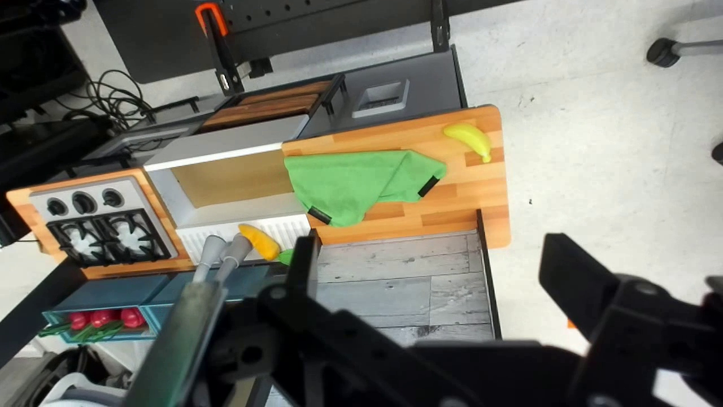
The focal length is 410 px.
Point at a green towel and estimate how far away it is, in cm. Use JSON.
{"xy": [356, 183], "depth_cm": 76.4}
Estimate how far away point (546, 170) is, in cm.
133.5
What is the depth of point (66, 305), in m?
1.017
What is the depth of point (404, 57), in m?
1.173
